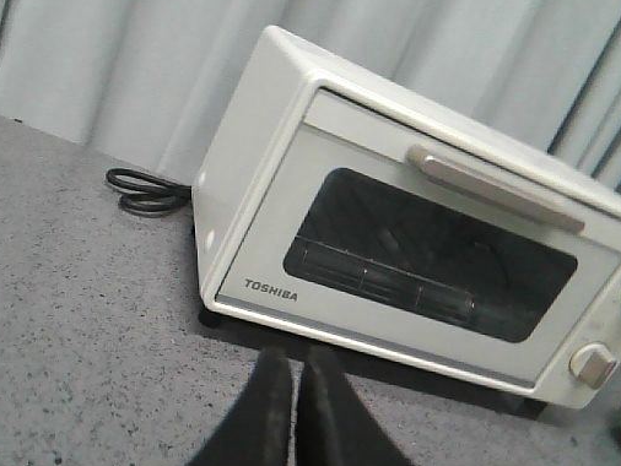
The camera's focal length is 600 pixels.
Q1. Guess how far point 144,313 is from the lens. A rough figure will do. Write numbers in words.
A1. Forty-two centimetres

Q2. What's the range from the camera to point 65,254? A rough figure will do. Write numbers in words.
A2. Forty-four centimetres

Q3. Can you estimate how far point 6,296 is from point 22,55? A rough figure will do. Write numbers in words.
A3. Thirty-two centimetres

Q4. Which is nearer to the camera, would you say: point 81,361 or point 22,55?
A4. Point 81,361

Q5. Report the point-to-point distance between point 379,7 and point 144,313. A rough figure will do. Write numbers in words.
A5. Forty-two centimetres

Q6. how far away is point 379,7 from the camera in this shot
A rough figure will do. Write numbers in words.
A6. Sixty-five centimetres

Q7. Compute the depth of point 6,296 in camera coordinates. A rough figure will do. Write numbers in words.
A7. Thirty-seven centimetres

